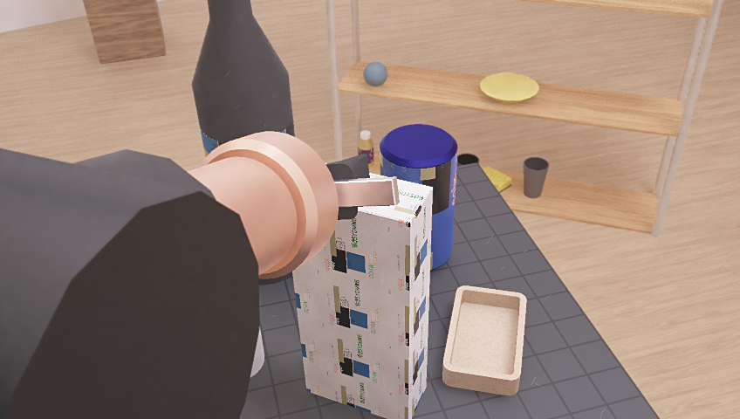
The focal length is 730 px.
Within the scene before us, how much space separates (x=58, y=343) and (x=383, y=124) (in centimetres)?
229.7

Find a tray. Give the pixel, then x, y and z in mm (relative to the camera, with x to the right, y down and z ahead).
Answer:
(485, 340), at (94, 107, 596)

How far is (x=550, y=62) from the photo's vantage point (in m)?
2.742

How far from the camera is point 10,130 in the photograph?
2445 mm

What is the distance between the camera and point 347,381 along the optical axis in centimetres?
53.4

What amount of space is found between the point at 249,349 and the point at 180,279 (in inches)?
2.13

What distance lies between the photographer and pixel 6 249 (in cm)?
14.9

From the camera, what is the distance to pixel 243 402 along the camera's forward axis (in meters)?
0.229

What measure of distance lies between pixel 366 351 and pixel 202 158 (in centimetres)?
186.6

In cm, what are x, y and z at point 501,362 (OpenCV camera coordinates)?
(10.3, 12.1, 57.8)

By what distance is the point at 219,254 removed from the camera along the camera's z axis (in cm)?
19.6

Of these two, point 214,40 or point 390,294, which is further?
point 214,40

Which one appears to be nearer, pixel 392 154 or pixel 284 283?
pixel 392 154

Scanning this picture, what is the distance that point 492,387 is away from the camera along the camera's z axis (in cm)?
55.4

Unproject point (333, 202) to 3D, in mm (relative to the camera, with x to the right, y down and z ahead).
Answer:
(-16, -3, 327)

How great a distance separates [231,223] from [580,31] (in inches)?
117.26

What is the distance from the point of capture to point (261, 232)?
11.13 inches

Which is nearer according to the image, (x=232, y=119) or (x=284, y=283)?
(x=232, y=119)
